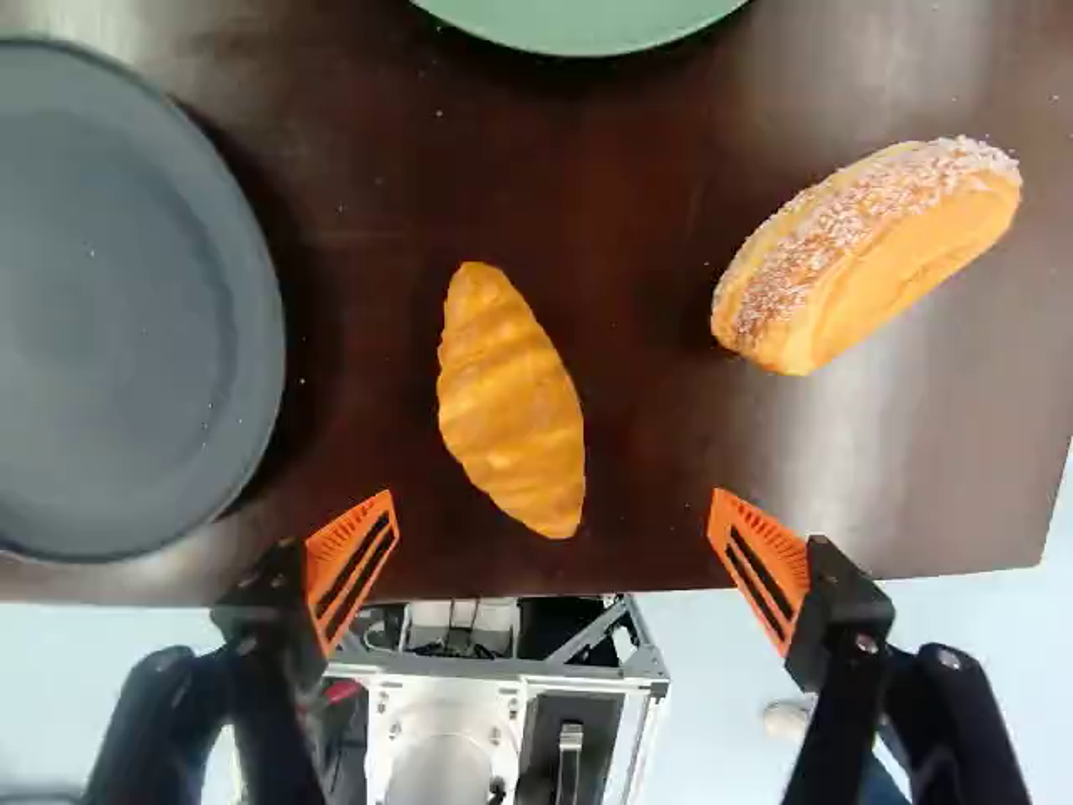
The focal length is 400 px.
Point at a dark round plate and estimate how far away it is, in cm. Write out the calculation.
Pixel: (126, 302)
Edge pixels: (143, 81), (143, 554)
Apparent span = 554 - 81 = 473 px
Real span: about 22.9 cm
Distance from the camera = focal length * real span / apparent span = 400 * 22.9 / 473 = 19.4 cm
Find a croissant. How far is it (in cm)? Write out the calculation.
Pixel: (512, 405)
Edge pixels: (502, 272), (515, 518)
Apparent span = sqrt((515 - 502)^2 + (518 - 272)^2) = 246 px
Real span: about 11.8 cm
Distance from the camera = focal length * real span / apparent span = 400 * 11.8 / 246 = 19.2 cm
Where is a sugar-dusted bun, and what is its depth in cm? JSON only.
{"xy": [870, 252], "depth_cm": 15.6}
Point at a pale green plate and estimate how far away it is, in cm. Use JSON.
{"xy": [579, 22], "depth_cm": 17.5}
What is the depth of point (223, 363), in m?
0.200
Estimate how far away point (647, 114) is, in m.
0.193
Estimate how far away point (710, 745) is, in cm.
130.9
